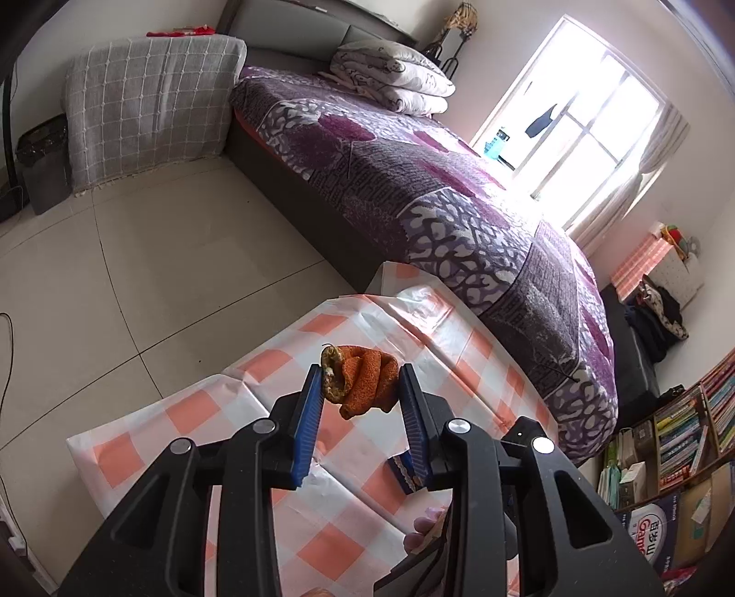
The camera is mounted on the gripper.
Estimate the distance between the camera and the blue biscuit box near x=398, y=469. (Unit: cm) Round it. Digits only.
30
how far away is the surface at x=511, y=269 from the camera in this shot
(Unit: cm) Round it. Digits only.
58
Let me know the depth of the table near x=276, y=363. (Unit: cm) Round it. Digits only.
33
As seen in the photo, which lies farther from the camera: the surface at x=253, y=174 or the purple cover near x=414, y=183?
surface at x=253, y=174
